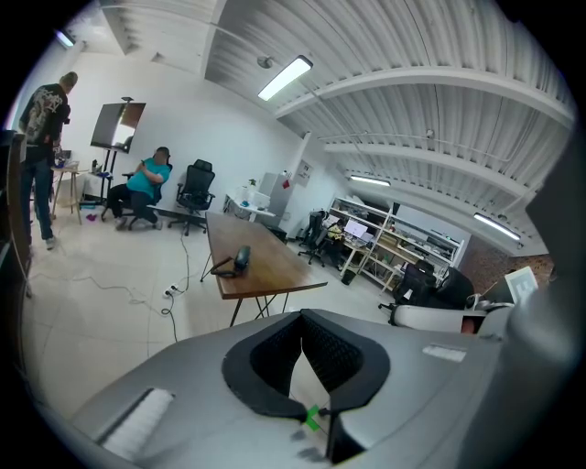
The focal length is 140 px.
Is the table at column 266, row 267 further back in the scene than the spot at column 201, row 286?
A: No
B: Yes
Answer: A
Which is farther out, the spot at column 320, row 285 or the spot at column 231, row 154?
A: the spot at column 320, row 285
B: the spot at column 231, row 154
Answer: B
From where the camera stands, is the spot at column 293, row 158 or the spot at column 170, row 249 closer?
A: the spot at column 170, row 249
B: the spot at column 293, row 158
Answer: A
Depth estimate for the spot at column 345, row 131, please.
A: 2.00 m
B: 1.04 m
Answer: A
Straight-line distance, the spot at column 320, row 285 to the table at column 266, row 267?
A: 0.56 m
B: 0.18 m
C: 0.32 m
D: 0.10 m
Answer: C
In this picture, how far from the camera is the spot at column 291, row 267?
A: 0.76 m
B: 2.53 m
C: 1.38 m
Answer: A
